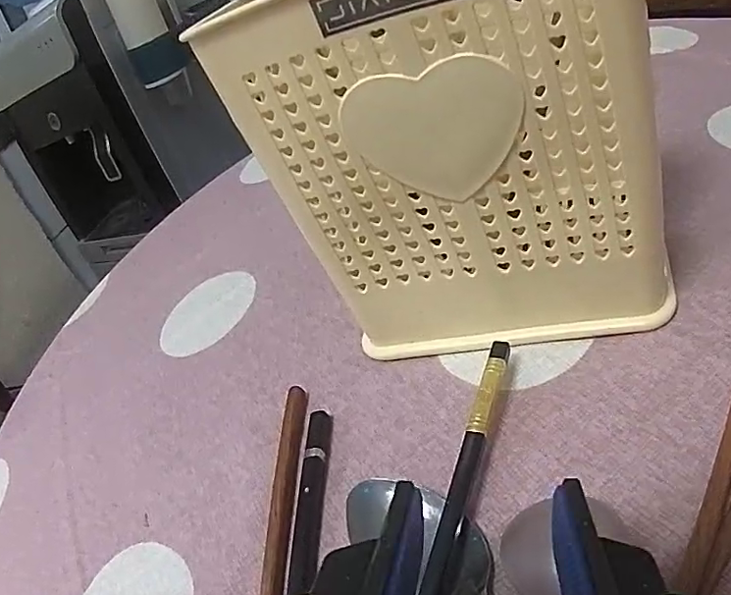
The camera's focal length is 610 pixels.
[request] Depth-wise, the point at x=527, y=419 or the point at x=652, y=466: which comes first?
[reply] the point at x=652, y=466
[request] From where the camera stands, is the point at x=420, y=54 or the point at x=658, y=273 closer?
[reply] the point at x=420, y=54
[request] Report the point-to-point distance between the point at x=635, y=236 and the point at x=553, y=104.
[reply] approximately 5.6 centimetres
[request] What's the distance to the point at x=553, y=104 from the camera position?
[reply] approximately 16.2 centimetres
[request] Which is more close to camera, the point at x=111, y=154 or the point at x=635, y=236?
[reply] the point at x=635, y=236
